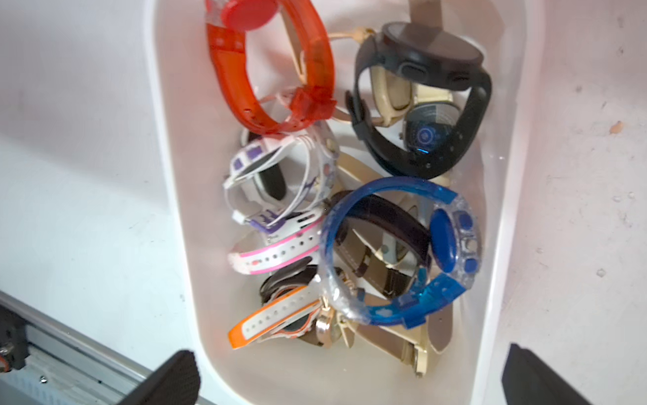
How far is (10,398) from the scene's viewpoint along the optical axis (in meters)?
0.478

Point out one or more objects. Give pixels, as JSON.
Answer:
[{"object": "storage box", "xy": [170, 100]}]

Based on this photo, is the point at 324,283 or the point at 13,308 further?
the point at 13,308

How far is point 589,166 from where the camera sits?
6.29 inches

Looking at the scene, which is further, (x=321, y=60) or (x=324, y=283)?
(x=324, y=283)

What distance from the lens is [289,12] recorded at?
15.0 cm

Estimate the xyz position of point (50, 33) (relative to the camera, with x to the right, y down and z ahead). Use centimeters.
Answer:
(-20.0, -11.7, 25.9)

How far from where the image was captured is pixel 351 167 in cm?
18.5

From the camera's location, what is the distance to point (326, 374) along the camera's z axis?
216 mm

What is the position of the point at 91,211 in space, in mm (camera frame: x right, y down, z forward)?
(-198, 6, 310)

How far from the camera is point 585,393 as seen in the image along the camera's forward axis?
8.00 inches

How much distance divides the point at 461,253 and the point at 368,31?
115 millimetres

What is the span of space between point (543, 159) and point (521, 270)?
0.065m

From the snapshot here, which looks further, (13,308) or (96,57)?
(13,308)

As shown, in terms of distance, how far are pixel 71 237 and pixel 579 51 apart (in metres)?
0.411

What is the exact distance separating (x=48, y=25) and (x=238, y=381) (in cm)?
27.2

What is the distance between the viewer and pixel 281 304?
0.215 m

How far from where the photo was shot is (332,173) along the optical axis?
0.598 feet
